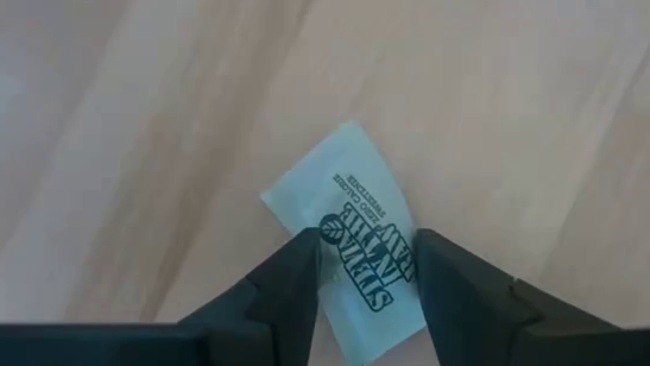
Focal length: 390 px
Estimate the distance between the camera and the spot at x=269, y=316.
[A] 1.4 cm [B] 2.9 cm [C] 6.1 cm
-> C
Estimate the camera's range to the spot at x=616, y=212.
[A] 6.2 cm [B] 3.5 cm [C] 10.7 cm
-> C
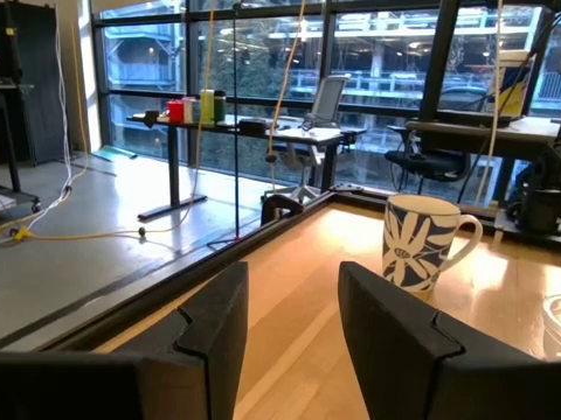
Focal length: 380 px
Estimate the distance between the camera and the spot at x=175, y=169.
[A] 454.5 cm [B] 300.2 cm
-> B
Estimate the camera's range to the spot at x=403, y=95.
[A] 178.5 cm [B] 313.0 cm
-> B
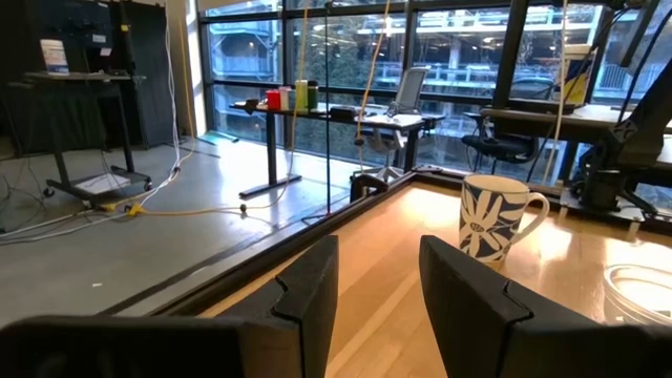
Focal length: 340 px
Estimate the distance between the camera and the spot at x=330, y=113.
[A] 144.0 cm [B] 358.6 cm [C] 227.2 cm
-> C
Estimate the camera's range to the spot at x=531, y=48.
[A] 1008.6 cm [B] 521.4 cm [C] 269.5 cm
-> C
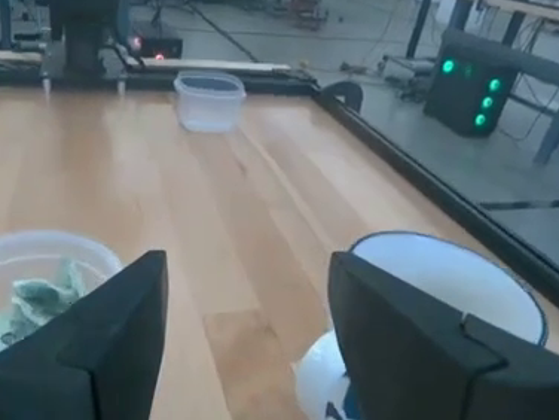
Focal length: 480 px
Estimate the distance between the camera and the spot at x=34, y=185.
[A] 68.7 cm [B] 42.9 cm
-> B
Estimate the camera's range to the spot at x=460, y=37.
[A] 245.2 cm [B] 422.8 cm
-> B
